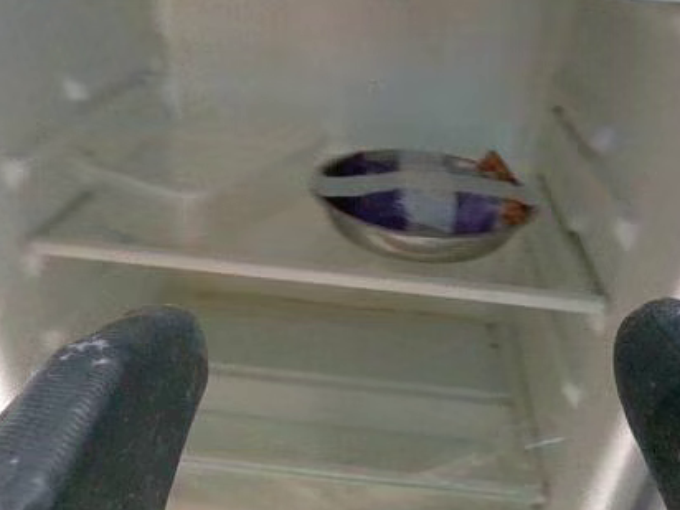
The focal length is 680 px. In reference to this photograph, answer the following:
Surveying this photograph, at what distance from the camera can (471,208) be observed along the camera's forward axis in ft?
1.516

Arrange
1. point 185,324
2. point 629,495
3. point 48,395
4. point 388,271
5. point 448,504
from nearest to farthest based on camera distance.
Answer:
point 48,395 < point 185,324 < point 629,495 < point 388,271 < point 448,504

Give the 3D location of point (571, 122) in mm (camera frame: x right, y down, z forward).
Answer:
(185, -105, 530)

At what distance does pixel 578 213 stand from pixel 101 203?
1.130ft

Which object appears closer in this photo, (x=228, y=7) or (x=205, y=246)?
(x=205, y=246)

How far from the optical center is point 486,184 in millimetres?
491

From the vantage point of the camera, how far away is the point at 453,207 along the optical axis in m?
0.462

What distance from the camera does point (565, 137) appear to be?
54.5 centimetres

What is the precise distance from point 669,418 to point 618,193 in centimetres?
36.7

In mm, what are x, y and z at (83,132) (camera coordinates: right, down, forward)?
(-188, -89, 506)

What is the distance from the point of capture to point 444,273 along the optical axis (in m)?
0.443

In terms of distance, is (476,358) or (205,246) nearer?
(205,246)

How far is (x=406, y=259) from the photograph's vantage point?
0.442 meters

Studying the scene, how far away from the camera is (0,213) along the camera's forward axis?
1.380 ft

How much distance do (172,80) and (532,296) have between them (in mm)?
402

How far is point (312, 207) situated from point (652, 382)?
0.407m

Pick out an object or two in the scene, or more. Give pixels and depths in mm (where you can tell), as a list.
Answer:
- metal bowl (416, 205): 463 mm
- glass shelf (319, 271)

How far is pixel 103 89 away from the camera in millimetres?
535
